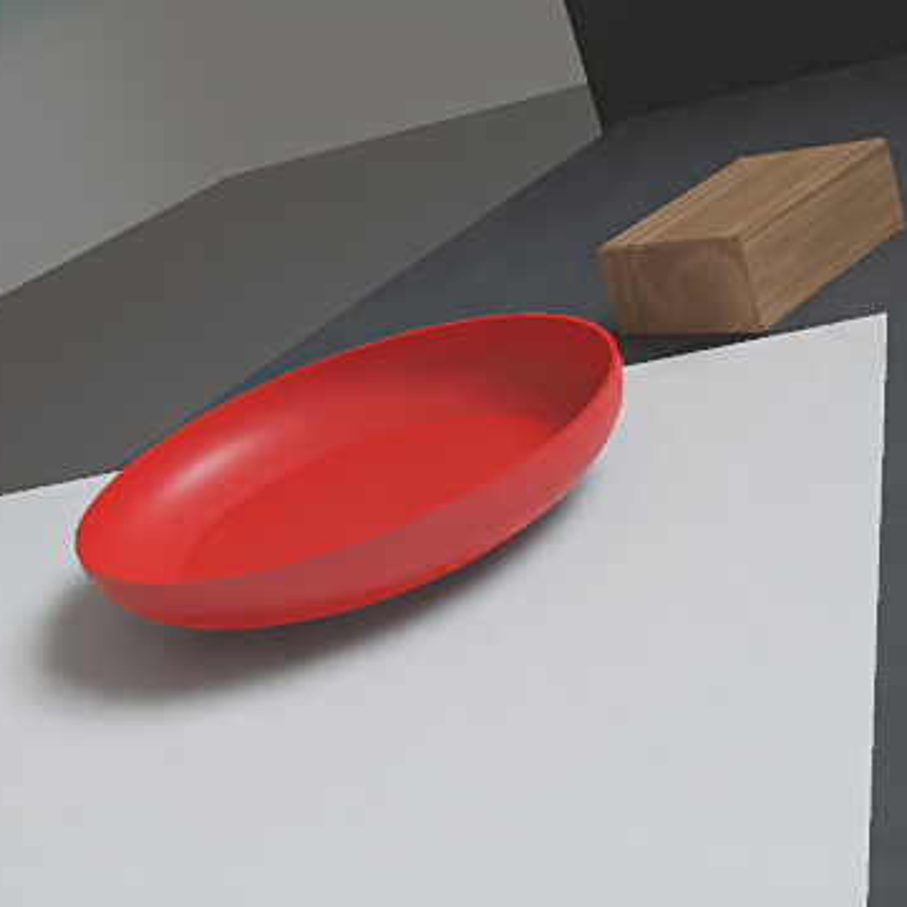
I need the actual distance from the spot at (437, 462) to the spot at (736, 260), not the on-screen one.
approx. 7.6 cm
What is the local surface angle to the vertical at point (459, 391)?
approx. 56°
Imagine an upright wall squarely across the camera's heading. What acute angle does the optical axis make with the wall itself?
approx. 69°
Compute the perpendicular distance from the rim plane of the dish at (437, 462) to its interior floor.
approx. 1.7 cm
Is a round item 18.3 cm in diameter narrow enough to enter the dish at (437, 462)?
no
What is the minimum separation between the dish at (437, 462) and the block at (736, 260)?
approx. 3.0 cm
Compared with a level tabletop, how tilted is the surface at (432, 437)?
approx. 0°
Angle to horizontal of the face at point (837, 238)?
approx. 90°
